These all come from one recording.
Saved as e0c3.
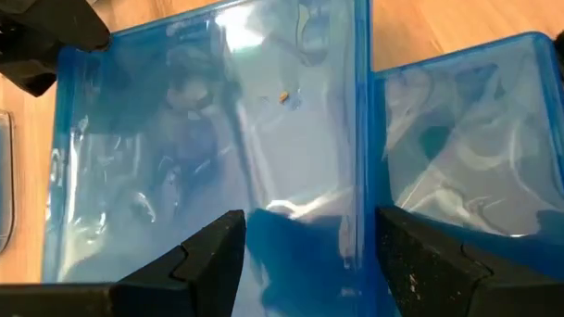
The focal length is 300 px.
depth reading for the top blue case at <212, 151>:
5.7 inches
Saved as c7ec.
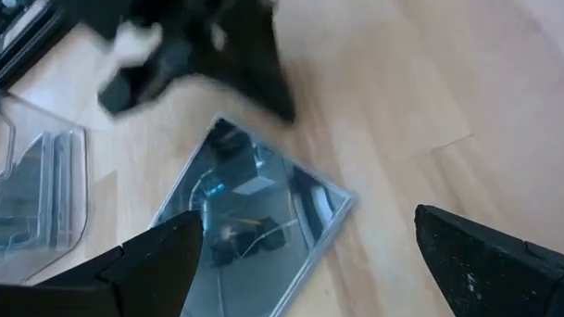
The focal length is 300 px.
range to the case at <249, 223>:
7.8 inches
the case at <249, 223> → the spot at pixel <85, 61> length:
14.2 inches
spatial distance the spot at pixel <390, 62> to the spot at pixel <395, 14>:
1.3 inches
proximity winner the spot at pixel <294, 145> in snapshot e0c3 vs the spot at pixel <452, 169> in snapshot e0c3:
the spot at pixel <452, 169> in snapshot e0c3
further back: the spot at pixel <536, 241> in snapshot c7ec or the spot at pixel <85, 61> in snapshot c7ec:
the spot at pixel <85, 61> in snapshot c7ec
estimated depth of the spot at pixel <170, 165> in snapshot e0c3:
6.0 inches
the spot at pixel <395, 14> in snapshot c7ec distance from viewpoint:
7.4 inches
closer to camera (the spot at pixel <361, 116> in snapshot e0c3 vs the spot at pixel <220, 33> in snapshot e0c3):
the spot at pixel <361, 116> in snapshot e0c3
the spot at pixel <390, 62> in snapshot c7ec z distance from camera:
7.1 inches
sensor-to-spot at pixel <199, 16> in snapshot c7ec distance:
6.7 inches
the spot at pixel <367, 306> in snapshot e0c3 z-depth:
4.2 inches
